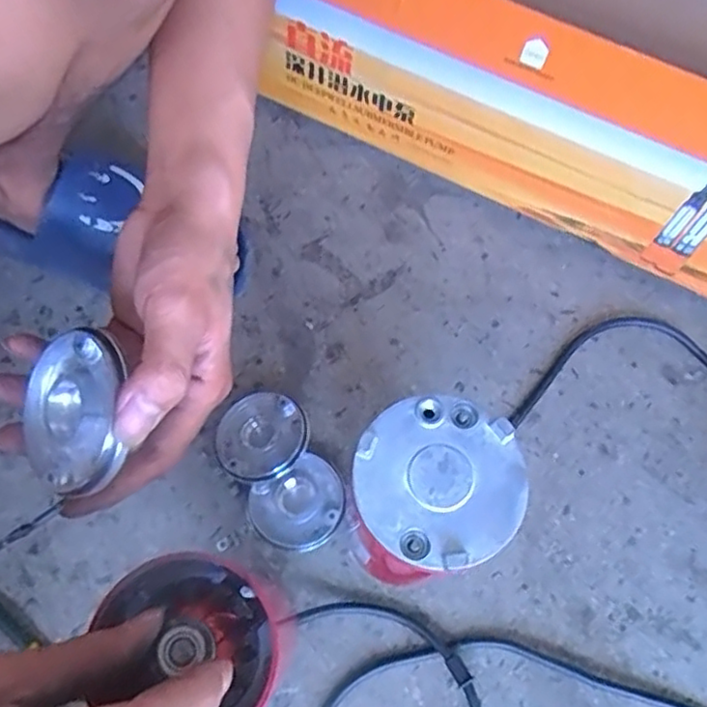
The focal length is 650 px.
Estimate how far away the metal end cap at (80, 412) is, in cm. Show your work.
Edge pixels: (74, 328), (73, 497)
True size ~ 7.7 cm
Size in pixels = sqrt((74 - 73)**2 + (497 - 328)**2) = 169 px
Distance from the camera = focal length * true size / size in pixels = 650 * 7.7 / 169 = 29.6 cm
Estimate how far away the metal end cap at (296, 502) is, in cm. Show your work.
Edge pixels: (304, 452), (304, 552)
True size ~ 7.7 cm
Size in pixels = 552 - 452 = 100 px
Distance from the camera = focal length * true size / size in pixels = 650 * 7.7 / 100 = 50.0 cm
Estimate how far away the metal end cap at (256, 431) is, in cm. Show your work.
Edge pixels: (214, 437), (308, 437)
True size ~ 7.4 cm
Size in pixels = 308 - 214 = 94 px
Distance from the camera = focal length * true size / size in pixels = 650 * 7.4 / 94 = 51.2 cm
